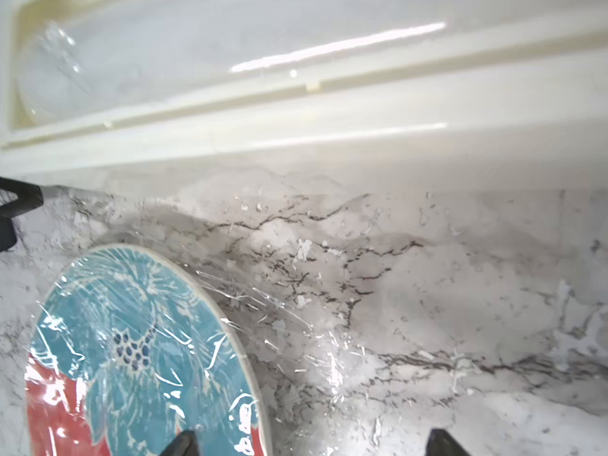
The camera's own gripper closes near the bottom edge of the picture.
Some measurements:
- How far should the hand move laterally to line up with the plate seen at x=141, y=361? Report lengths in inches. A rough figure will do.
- Left: 4in.
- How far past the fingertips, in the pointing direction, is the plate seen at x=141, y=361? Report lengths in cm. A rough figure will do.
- 9cm.
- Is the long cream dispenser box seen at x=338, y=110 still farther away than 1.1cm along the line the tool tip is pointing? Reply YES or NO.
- YES.
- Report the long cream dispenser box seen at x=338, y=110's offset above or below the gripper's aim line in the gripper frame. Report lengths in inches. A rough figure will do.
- Up: 3in.
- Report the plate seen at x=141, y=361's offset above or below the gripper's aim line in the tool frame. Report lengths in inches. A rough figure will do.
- Down: 2in.
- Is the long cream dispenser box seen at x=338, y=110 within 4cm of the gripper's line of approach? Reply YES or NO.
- NO.
